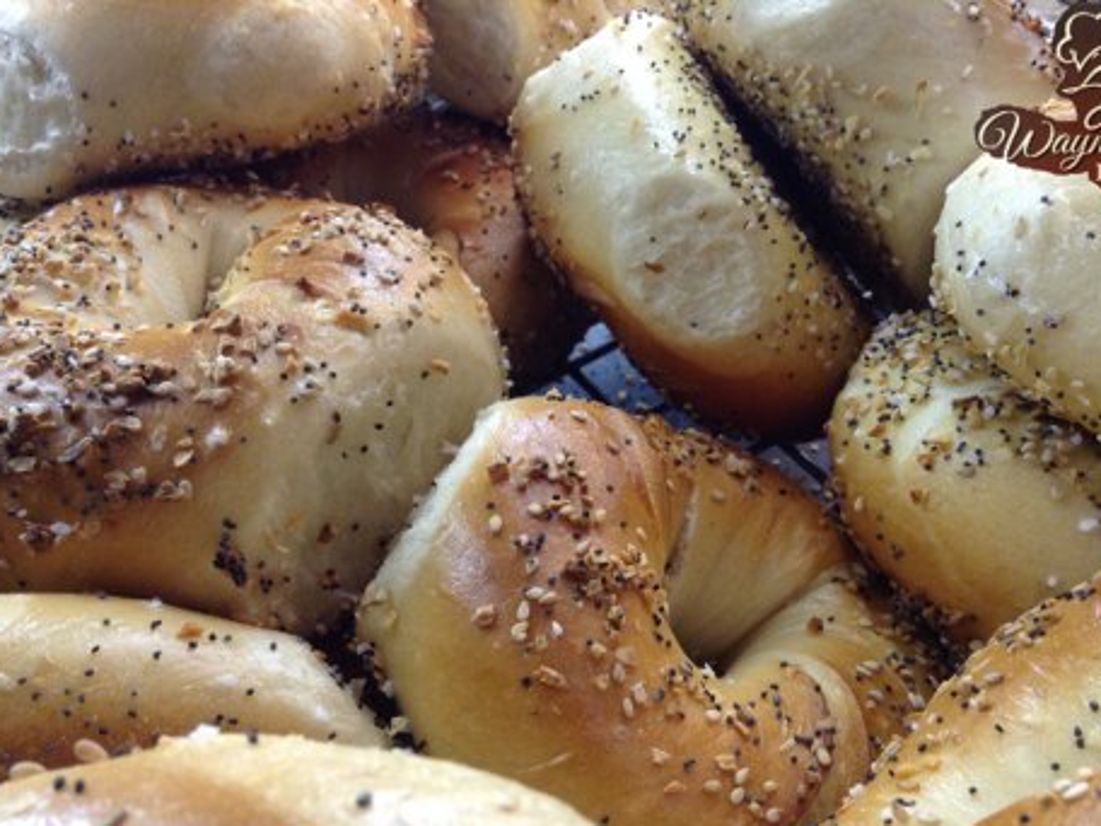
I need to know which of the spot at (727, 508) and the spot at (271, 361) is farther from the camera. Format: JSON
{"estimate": "spot at (727, 508)"}
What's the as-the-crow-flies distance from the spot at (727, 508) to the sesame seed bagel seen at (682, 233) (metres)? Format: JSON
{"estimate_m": 0.065}
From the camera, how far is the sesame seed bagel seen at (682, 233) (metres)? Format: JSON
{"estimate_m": 0.318}
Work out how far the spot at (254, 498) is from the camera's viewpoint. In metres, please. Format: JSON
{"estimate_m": 0.279}
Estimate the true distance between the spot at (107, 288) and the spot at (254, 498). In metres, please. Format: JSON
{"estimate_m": 0.067}
